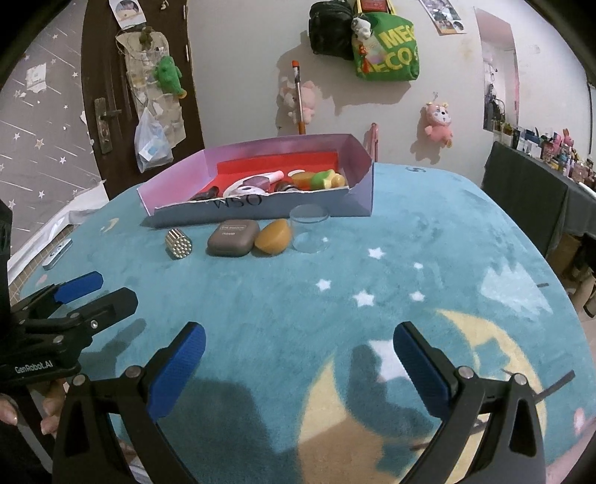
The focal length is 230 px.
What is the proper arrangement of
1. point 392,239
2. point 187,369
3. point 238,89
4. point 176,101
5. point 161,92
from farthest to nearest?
1. point 238,89
2. point 176,101
3. point 161,92
4. point 392,239
5. point 187,369

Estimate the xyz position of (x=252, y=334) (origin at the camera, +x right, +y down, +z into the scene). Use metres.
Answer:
(-0.032, 0.052, 0.150)

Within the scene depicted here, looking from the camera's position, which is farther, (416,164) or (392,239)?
(416,164)

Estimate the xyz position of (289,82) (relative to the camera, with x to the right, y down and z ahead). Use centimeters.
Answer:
(-4.7, -95.7, 97.0)

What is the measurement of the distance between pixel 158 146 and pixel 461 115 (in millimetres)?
1578

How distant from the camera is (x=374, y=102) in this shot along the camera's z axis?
95.7 centimetres

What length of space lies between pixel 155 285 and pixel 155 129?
3.172ft

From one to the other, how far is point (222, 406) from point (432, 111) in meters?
1.334

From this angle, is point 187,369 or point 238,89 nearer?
point 187,369

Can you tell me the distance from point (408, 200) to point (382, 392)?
26.4cm

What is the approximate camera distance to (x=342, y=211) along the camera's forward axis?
0.843 feet

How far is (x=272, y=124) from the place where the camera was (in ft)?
3.790

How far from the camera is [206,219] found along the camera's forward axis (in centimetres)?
27.8

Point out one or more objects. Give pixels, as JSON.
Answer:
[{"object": "clear round dish", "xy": [310, 228]}]

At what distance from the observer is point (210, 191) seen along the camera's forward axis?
322 millimetres

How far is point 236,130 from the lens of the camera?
1210 mm

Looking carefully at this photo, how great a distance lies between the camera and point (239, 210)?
264 mm

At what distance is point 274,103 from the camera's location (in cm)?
107.0
